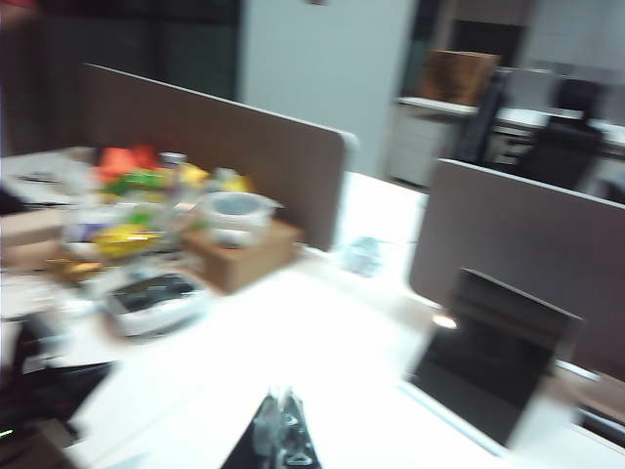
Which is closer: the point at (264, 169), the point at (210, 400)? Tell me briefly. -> The point at (210, 400) sits closer.
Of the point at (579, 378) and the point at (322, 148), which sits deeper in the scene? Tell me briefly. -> The point at (322, 148) is deeper.
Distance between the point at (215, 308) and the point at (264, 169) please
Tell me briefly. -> About 407 mm apart.
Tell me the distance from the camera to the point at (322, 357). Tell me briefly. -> Approximately 828 mm.
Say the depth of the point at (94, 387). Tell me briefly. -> The depth is 534 mm.
